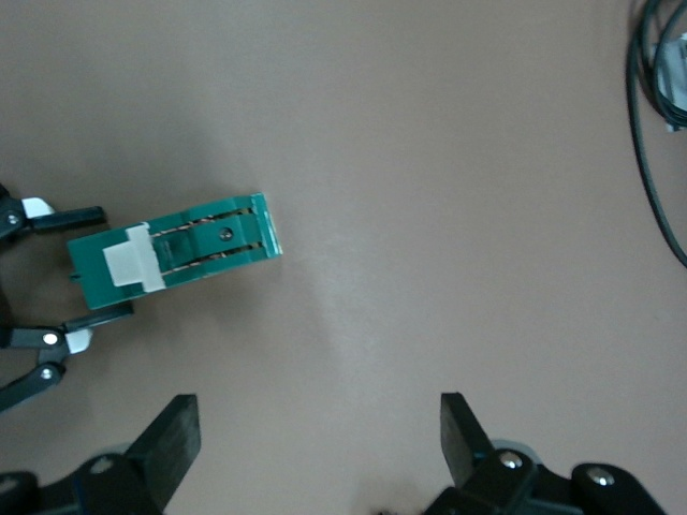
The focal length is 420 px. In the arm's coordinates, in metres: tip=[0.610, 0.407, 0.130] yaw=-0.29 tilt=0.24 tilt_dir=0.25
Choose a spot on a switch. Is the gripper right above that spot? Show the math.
Switch: pixel (173, 250)
Going straight down, the gripper lands at: (290, 343)
Error right in the image ≈ -0.073 m
Error up in the image ≈ 0.066 m
Image right, in the arm's axes = (cos(yaw), sin(yaw)) = (cos(-0.29), sin(-0.29)) = (0.958, -0.286)
Image up, in the arm's axes = (-sin(yaw), cos(yaw)) = (0.286, 0.958)
Move = error right × image right + error up × image up = -0.073 × (0.958, -0.286) + 0.066 × (0.286, 0.958) = (-0.051, 0.084) m
Target = tip + move = (0.610, 0.407) + (-0.051, 0.084) = (0.559, 0.491) m
Length of the move = √((-0.051)² + 0.084²) = 0.098 m
Lined up (within 0.02 m)? 0.098 ≥ 0.02, so no
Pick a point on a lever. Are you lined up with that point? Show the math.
Lever: pixel (129, 258)
Going straight down, the gripper lands at: (290, 343)
Error right in the image ≈ -0.093 m
Error up in the image ≈ 0.062 m
Image right, in the arm's axes = (cos(yaw), sin(yaw)) = (cos(-0.29), sin(-0.29)) = (0.958, -0.286)
Image up, in the arm's axes = (-sin(yaw), cos(yaw)) = (0.286, 0.958)
Move = error right × image right + error up × image up = -0.093 × (0.958, -0.286) + 0.062 × (0.286, 0.958) = (-0.071, 0.086) m
Target = tip + move = (0.610, 0.407) + (-0.071, 0.086) = (0.539, 0.493) m
Length of the move = √((-0.071)² + 0.086²) = 0.112 m
Lined up (within 0.02 m)? 0.112 ≥ 0.02, so no
